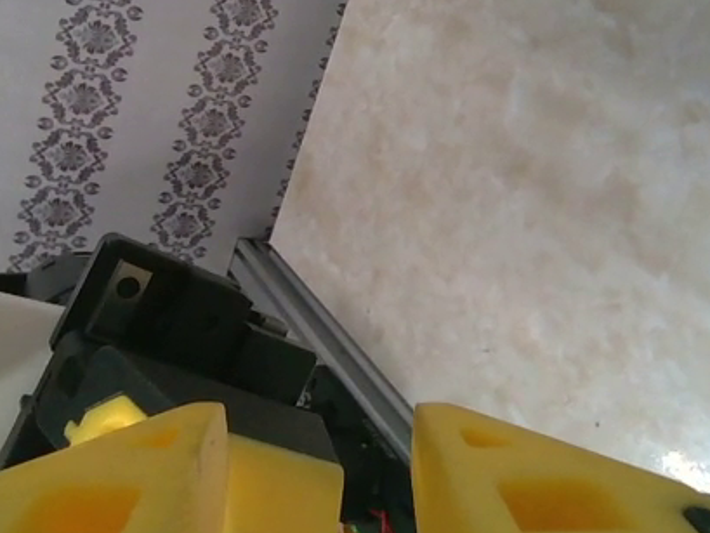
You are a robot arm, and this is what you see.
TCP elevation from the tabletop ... 0.292 m
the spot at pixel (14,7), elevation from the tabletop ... 0.276 m
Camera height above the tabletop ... 0.346 m
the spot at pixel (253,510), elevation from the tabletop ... 0.283 m
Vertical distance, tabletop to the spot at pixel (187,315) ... 0.273 m
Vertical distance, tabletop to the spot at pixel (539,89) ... 0.000 m
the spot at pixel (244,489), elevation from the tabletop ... 0.284 m
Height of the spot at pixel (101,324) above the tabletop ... 0.295 m
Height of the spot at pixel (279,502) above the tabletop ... 0.277 m
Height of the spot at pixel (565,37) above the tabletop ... 0.000 m
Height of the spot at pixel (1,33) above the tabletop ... 0.282 m
